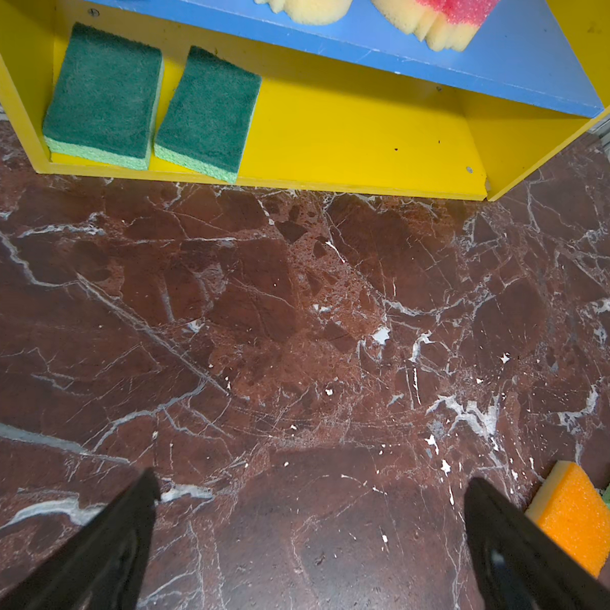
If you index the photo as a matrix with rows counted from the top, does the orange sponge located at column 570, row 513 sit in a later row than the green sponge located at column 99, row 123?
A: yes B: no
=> A
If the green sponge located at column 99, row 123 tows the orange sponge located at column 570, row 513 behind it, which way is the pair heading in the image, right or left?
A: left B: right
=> A
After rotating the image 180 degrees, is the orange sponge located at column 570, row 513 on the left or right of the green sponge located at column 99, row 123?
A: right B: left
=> B
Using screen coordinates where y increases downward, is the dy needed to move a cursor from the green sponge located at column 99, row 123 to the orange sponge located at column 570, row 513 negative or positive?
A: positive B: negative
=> A
